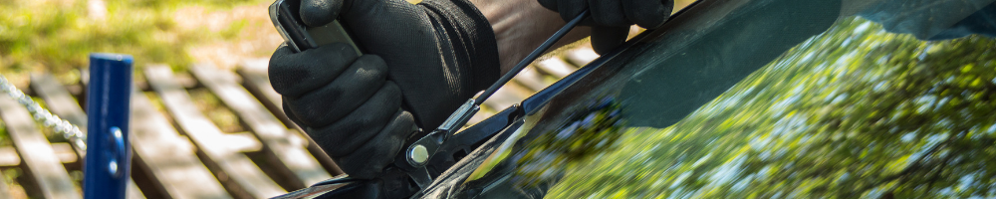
From where this photo was taken, how far away is the metal tool at pixel 464,114? Answer: 81.9 cm
Of the wooden plank at pixel 265,128 and pixel 558,123, is the latter farther from the camera? Answer: No
What depth would a depth sensor at the camera report for pixel 808,137? Answer: 64.5 cm
What distance is pixel 863,82 from the camera at? Answer: 65.0 cm
What's the z-distance of pixel 855,56 from the camera? Answer: 66.4 cm
